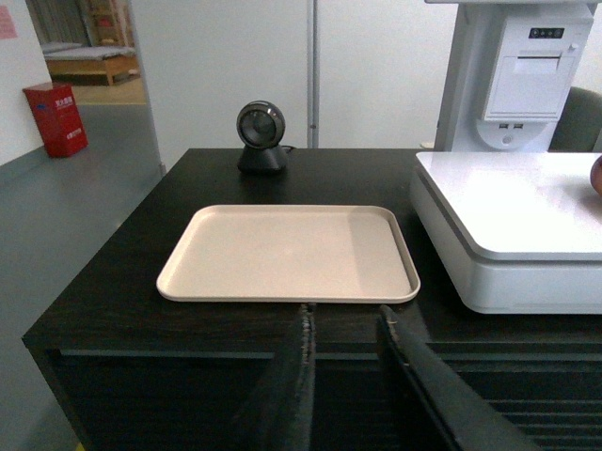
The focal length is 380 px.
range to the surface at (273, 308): 41.4 cm
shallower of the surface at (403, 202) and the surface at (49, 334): the surface at (49, 334)
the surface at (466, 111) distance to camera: 63.1 cm
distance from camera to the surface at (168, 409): 41.8 cm
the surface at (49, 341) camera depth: 38.0 cm
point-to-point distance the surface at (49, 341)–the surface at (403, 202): 51.2 cm
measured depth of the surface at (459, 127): 64.7 cm
